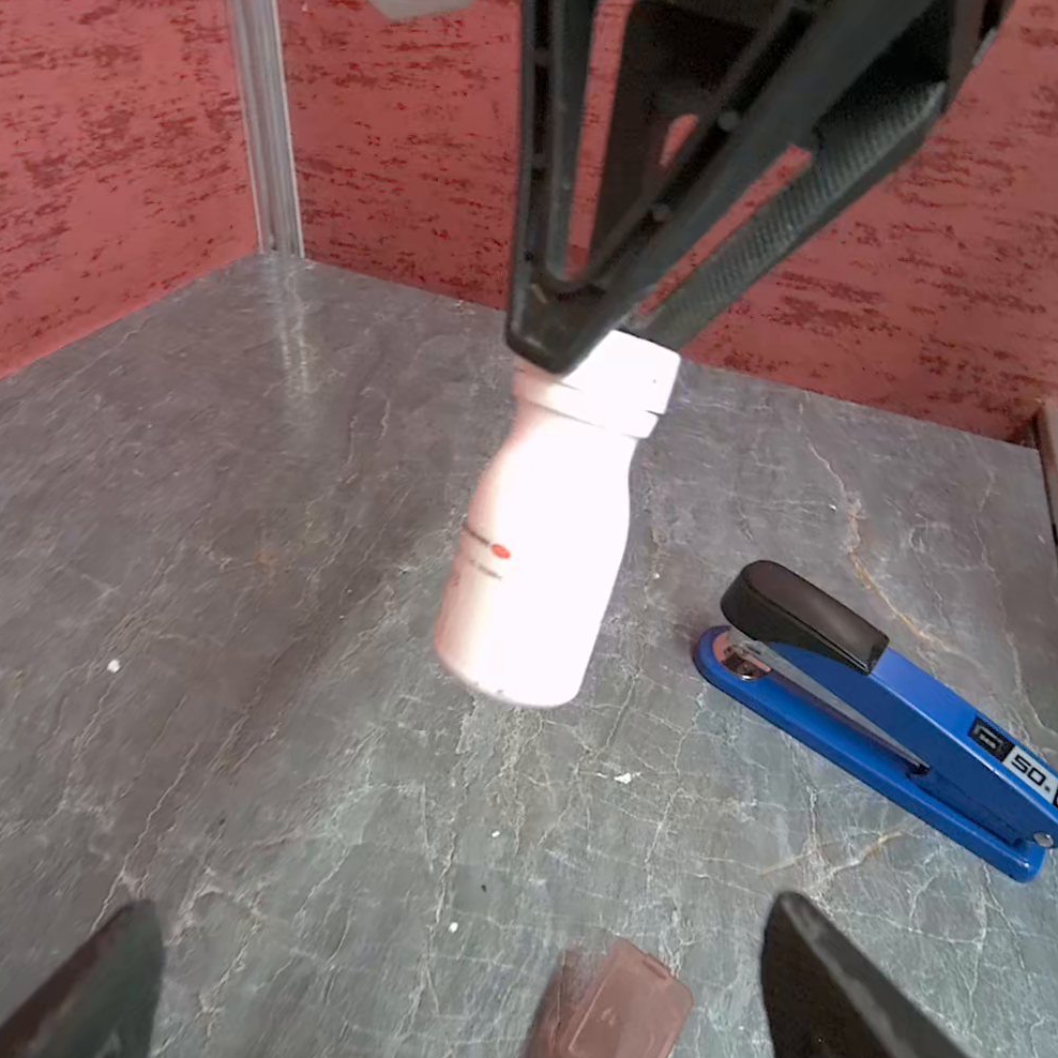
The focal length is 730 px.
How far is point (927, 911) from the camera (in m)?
0.278
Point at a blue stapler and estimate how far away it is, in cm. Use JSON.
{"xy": [800, 656], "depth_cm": 31.9}
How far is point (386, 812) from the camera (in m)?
0.303
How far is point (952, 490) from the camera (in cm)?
47.9
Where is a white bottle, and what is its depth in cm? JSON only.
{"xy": [549, 514], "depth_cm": 14.1}
